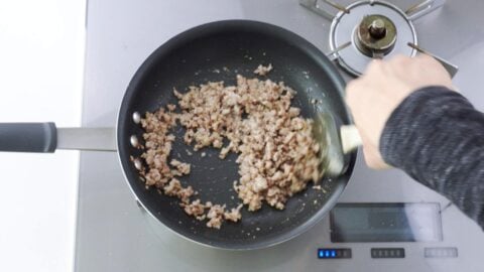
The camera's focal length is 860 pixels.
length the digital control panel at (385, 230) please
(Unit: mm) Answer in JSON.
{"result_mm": 126}

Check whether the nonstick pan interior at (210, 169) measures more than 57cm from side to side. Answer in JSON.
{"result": false}

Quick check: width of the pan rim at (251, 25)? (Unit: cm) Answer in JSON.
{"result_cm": 26.1}

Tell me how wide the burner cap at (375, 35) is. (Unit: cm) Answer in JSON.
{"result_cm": 4.9}

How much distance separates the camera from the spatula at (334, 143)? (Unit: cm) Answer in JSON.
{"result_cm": 95.9}

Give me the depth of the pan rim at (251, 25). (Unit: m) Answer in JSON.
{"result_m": 0.991}

